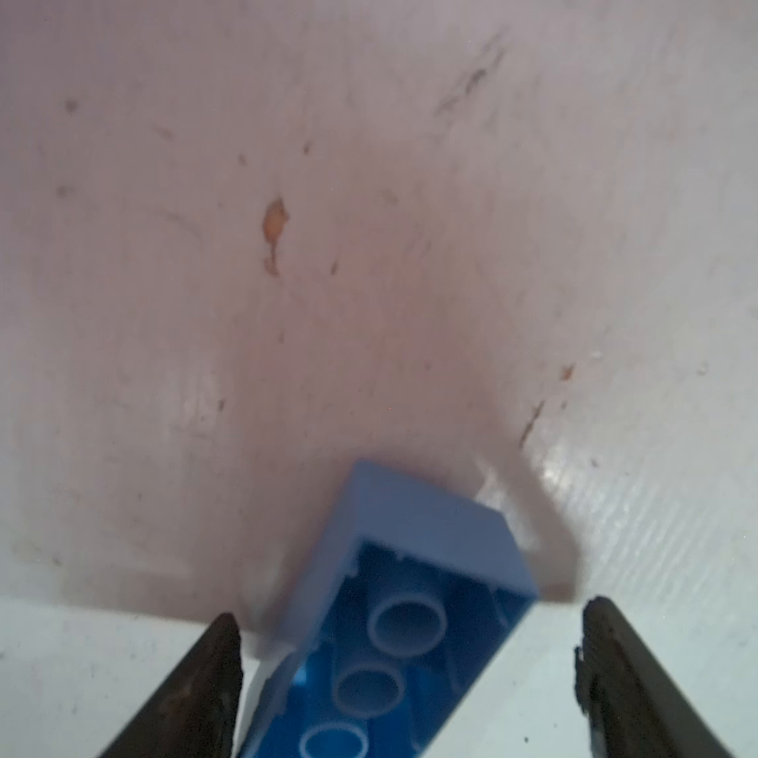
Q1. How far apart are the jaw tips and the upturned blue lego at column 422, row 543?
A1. That's about 0.037 m.

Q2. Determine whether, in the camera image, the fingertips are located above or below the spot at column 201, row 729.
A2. In the camera image, the fingertips are above the spot at column 201, row 729.

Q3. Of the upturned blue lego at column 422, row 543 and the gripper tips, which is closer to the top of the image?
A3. The upturned blue lego at column 422, row 543 is closer to the top edge than the gripper tips.

